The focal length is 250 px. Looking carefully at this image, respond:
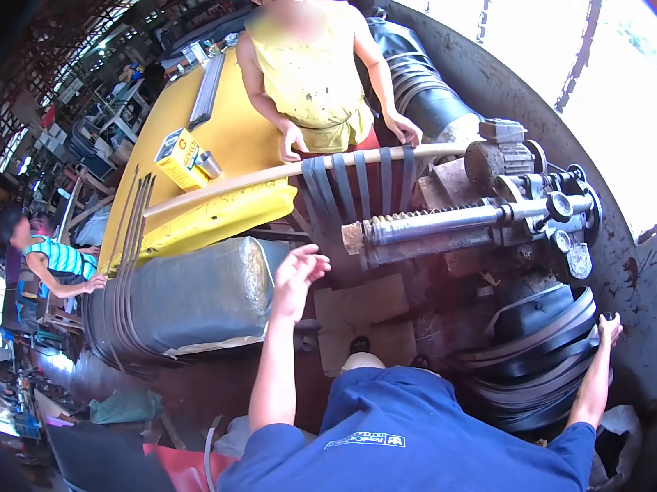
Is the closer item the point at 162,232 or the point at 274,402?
the point at 274,402

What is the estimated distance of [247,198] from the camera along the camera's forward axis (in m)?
0.87

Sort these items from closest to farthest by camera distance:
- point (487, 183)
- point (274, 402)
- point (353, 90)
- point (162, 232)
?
point (274, 402) → point (487, 183) → point (353, 90) → point (162, 232)

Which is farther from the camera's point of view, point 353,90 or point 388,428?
point 353,90

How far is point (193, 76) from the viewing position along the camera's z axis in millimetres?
1697

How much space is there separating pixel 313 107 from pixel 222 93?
970mm

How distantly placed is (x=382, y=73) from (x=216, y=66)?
1.65m

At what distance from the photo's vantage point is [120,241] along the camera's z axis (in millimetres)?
1010

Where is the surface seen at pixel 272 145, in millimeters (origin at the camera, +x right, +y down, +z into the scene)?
(-237, -423, 985)

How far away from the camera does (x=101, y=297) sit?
84.5 cm

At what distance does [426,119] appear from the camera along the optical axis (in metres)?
0.95

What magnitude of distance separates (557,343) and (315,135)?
3.588ft

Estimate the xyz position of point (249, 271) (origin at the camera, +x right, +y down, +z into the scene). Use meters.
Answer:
(-0.252, 0.078, 0.771)

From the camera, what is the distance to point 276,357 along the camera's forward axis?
15.02 inches

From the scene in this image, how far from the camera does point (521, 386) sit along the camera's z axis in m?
0.44

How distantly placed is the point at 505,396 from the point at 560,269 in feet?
1.21

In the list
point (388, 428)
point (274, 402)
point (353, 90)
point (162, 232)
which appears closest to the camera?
point (388, 428)

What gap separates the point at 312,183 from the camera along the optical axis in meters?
0.88

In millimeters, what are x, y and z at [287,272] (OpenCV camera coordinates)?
(-68, 44, 417)

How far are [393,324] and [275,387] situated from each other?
1.17 m

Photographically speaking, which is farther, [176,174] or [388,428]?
[176,174]

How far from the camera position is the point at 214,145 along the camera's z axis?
1152 millimetres

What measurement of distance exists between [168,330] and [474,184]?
115.6cm
